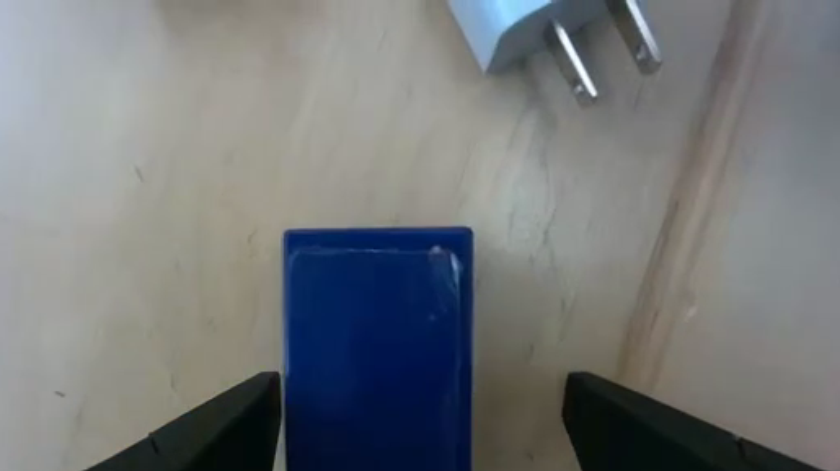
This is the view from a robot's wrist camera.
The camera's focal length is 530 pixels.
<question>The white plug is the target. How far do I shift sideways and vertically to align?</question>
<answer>right 1.6 cm / up 6.7 cm</answer>
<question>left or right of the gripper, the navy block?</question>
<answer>left</answer>
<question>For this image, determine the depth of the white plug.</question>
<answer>about 9.1 cm</answer>
